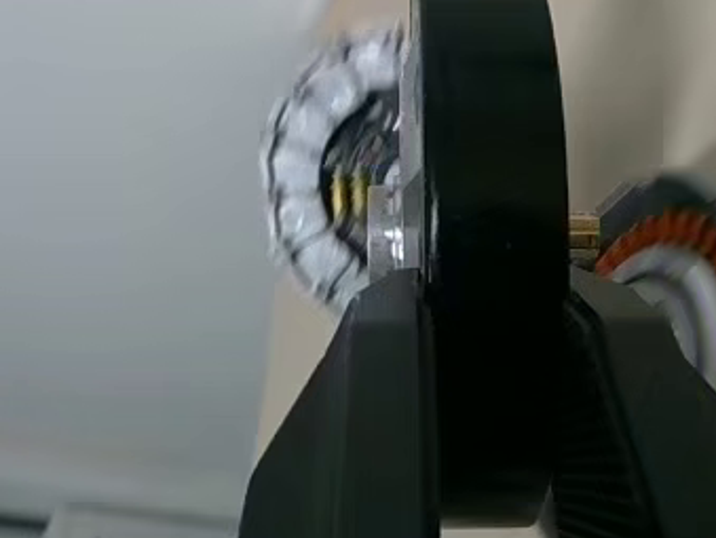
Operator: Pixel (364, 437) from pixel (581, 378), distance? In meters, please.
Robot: About 0.022m, straight-line.
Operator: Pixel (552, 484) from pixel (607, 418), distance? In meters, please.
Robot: About 0.022m, straight-line.
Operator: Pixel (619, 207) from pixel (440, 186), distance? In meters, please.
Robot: About 0.135m, straight-line.
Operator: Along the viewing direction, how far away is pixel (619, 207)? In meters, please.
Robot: Around 0.204m.
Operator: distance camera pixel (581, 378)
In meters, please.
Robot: 0.076m.
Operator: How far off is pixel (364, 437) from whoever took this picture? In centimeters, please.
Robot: About 6.6cm.
